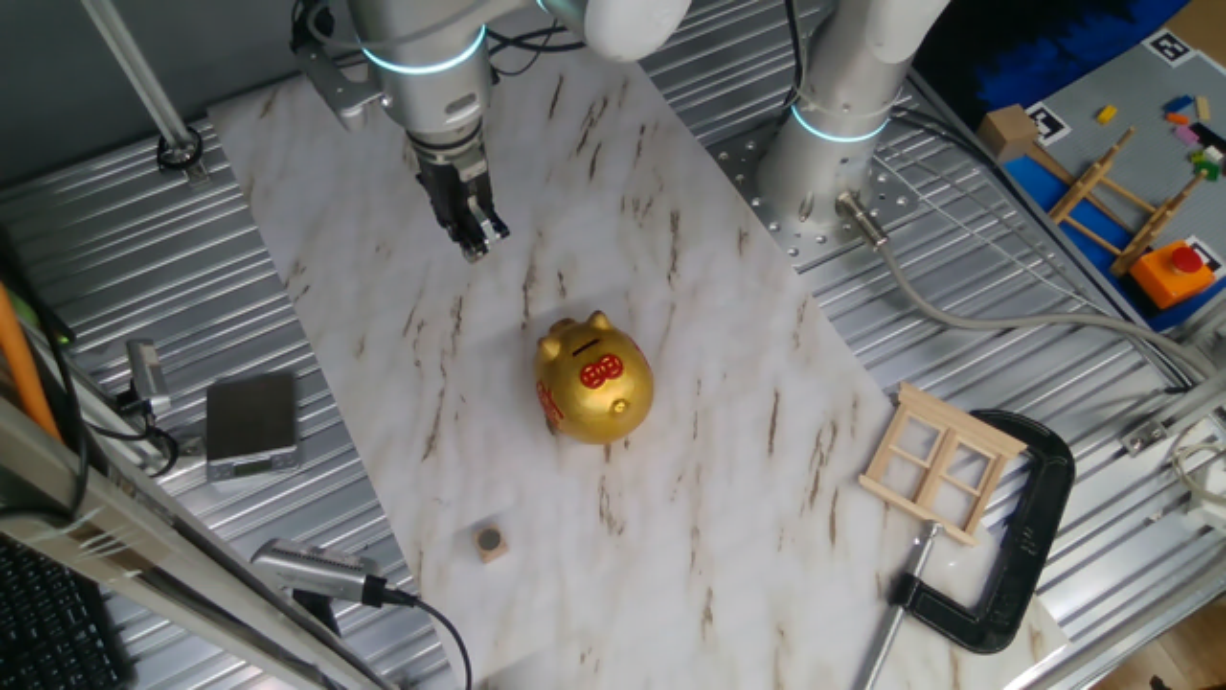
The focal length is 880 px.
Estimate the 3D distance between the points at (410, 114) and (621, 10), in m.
0.211
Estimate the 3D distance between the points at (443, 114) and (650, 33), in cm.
18.9
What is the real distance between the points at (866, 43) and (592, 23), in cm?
43.8
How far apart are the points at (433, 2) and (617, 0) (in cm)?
13.3
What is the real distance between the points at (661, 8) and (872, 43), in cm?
39.7
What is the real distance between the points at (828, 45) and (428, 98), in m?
0.496
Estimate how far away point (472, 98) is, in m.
0.731
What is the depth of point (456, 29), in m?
0.662
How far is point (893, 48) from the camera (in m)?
0.948
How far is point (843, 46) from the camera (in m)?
0.967
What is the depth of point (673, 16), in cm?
65.0
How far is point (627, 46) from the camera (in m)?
0.641
